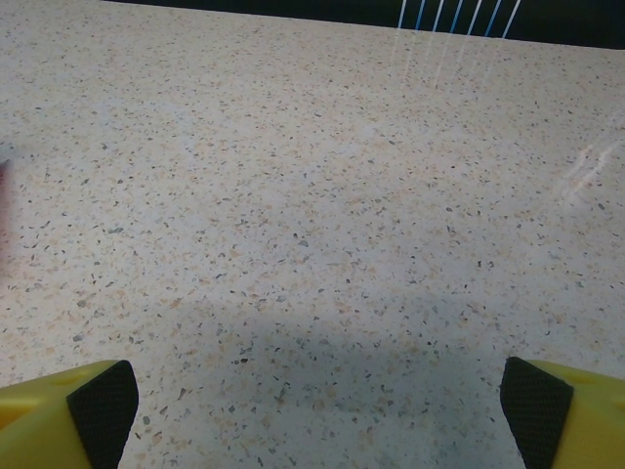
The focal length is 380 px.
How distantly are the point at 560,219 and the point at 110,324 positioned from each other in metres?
0.252

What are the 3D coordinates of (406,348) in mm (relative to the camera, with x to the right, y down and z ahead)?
(42, 50, 173)

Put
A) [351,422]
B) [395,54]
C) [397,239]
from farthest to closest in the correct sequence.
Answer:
[395,54], [397,239], [351,422]

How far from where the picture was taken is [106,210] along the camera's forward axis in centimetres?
21.3

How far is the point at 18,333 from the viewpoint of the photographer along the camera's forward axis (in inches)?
6.58

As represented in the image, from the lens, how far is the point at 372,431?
0.495ft

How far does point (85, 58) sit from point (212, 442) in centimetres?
31.9

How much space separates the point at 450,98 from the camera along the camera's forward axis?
30.5 cm

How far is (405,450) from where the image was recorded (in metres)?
0.147

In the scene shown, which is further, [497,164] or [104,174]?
[497,164]

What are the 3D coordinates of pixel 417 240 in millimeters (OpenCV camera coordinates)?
(57, 1, 212)

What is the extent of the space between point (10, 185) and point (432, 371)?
252mm

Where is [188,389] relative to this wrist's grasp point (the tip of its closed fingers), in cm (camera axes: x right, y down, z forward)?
(-5.3, 2.8, 6.4)

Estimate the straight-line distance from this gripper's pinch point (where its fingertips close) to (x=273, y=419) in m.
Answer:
0.072

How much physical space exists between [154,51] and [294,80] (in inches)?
4.99

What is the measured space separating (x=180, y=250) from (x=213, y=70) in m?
0.181

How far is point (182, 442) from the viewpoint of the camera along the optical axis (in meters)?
0.145

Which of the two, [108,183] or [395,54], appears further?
[395,54]

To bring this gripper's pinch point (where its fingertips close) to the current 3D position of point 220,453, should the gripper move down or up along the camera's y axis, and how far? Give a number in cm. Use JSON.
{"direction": "down", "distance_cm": 4.7}

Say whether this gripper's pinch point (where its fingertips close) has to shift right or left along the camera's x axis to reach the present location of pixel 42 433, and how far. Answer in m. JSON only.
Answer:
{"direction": "left", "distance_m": 0.048}

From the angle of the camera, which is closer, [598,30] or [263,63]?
[263,63]

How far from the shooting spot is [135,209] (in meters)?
0.215

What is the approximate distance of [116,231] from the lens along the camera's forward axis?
205mm

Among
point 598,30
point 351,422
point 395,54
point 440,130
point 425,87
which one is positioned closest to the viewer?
point 351,422

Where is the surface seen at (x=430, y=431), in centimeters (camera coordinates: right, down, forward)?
(4.7, 7.7, 15.2)

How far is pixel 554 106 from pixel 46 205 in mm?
368

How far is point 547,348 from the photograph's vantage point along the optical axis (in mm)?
177
